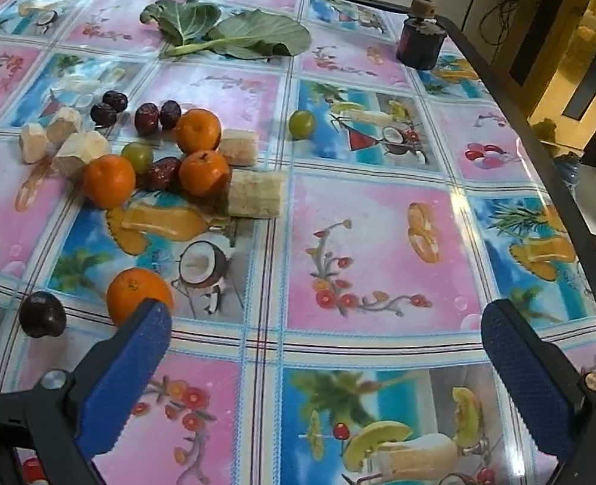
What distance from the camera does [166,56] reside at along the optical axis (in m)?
0.352

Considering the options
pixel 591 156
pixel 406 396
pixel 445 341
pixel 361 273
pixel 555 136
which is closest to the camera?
pixel 406 396

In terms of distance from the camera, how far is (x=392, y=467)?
0.159 m

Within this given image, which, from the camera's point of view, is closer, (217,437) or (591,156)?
(217,437)

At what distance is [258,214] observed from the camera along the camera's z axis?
231mm

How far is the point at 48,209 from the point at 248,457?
0.209 metres

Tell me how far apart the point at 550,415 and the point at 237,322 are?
6.45 inches

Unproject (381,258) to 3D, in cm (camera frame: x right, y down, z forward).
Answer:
(5.4, 1.1, 23.6)

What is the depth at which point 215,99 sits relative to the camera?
0.316 metres

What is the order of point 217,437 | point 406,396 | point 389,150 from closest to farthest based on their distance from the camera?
1. point 217,437
2. point 406,396
3. point 389,150

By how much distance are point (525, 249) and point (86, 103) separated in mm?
408

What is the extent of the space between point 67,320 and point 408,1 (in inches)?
55.74

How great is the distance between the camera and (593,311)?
21.5 cm

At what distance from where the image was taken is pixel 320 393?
0.594 ft

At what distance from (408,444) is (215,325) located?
122 mm

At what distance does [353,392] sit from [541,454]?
127 mm

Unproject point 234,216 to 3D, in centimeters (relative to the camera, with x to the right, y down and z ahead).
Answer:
(-4.1, -1.6, 23.4)

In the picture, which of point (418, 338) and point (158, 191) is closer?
point (418, 338)

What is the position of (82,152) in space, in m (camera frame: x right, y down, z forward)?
(-0.149, -0.056, 0.215)

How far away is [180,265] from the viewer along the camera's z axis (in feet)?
0.705

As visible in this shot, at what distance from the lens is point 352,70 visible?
0.390m

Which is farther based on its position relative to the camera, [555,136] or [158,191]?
[555,136]

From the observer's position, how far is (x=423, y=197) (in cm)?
27.5
